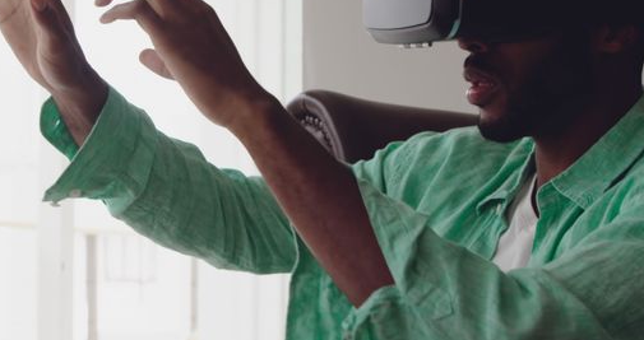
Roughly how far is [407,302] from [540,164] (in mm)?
381

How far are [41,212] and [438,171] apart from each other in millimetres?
2414

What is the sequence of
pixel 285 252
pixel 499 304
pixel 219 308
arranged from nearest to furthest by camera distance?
pixel 499 304 < pixel 285 252 < pixel 219 308

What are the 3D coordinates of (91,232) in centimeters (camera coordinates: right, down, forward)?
(-79, 21, 462)

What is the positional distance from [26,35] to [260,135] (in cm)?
32

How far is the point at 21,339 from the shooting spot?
7758mm

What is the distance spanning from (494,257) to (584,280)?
14.2 inches

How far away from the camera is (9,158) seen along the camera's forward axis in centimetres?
778

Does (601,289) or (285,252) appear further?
(285,252)

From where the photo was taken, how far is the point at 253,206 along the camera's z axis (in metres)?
1.30

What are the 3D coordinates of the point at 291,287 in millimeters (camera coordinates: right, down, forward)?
(-30, 112, 1302)

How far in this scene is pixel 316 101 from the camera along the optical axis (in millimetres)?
1720

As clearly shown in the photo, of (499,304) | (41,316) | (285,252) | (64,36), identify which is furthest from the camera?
(41,316)

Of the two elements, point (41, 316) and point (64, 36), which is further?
point (41, 316)

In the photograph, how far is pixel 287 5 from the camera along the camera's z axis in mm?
4634

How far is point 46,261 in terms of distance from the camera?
12.0 ft

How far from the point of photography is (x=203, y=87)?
2.90ft

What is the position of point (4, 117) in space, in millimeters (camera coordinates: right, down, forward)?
(-1857, -304, 7832)

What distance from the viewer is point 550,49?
1.08 m

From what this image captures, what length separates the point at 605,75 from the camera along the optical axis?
1140 mm

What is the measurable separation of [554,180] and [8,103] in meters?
6.99

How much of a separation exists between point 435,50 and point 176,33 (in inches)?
57.8
